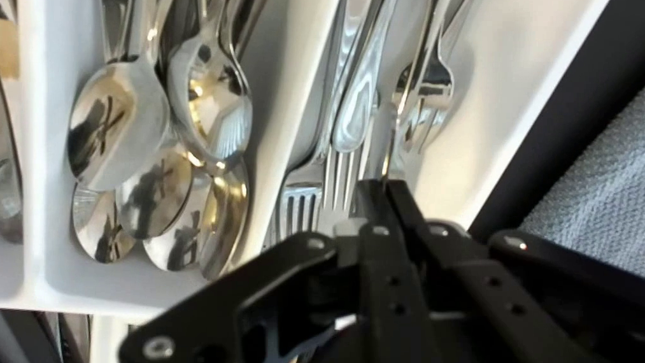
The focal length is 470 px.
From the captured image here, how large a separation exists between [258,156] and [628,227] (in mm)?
235

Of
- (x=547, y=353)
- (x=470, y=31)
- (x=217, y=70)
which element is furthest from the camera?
(x=470, y=31)

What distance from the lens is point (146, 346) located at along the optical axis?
0.279 ft

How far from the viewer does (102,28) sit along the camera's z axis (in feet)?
0.563

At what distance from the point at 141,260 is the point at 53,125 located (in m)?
0.085

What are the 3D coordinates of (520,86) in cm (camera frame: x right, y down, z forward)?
(8.1, -3.9, 19.4)

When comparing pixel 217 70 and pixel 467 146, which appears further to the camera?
pixel 467 146

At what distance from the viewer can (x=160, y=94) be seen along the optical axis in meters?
0.182

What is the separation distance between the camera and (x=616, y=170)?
261 millimetres

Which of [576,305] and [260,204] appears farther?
[260,204]

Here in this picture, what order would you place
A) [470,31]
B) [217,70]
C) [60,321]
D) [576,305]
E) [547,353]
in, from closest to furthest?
1. [547,353]
2. [576,305]
3. [217,70]
4. [470,31]
5. [60,321]

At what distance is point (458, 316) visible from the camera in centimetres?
10.0

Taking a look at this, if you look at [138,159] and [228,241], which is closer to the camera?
[138,159]

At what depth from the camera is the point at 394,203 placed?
0.501ft

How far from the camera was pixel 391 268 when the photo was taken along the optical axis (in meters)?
0.105

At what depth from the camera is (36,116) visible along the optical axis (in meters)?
0.157

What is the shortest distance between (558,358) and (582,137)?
23.0 centimetres

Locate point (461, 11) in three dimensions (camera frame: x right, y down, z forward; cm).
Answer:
(6.0, -7.4, 20.4)

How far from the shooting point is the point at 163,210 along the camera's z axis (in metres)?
0.211

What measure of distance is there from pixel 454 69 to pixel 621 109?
0.376 feet

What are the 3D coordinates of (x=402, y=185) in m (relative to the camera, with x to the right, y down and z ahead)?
(0.028, 0.001, 0.167)

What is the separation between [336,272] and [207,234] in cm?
11.9
